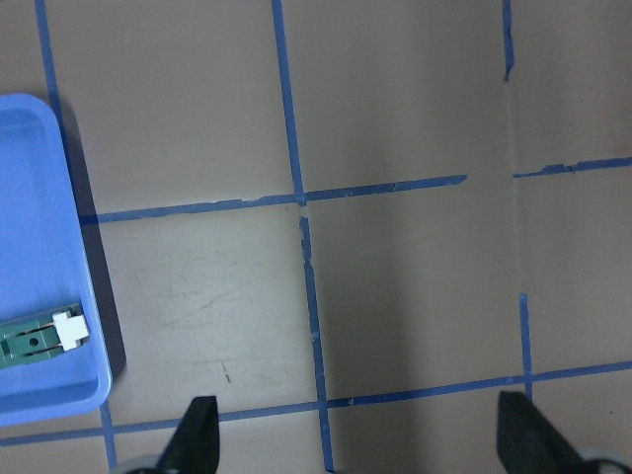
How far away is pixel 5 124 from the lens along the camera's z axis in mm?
459

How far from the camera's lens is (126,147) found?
1.546 feet

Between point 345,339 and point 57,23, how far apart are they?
441 millimetres

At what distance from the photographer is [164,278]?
0.492 m

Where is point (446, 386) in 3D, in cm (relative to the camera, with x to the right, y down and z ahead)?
(14.6, 17.4, 52.9)

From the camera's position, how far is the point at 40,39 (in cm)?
45.2

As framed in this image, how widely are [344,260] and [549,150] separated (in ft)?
0.838

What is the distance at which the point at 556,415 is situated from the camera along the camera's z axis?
543 mm

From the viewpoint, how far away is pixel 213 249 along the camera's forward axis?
0.491 meters

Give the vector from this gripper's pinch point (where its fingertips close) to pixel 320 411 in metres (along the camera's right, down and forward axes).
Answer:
(-0.012, 0.142, 0.362)

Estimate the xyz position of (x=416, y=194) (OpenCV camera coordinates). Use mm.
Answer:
(104, -46, 497)

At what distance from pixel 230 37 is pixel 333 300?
297 millimetres

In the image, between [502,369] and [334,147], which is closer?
[334,147]

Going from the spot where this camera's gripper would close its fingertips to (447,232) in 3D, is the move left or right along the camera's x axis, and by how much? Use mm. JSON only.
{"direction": "right", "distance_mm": 129}

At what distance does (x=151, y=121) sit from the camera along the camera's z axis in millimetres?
470

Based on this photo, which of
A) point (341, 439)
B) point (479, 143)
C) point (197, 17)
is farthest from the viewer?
point (341, 439)

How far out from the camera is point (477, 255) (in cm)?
51.1

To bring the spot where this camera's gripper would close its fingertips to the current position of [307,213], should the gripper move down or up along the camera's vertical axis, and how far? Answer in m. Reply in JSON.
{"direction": "up", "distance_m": 0.083}

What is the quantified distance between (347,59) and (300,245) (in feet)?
0.659

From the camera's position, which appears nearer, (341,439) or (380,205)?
(380,205)

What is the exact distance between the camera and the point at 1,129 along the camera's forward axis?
1.508ft

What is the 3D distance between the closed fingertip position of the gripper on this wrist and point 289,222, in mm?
343

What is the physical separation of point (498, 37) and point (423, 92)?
0.321 feet

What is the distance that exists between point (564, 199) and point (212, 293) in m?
0.403

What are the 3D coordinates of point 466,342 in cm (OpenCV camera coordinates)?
(16.8, 12.2, 52.4)

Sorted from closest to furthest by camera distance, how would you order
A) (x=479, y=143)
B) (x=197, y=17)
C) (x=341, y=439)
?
(x=197, y=17) < (x=479, y=143) < (x=341, y=439)
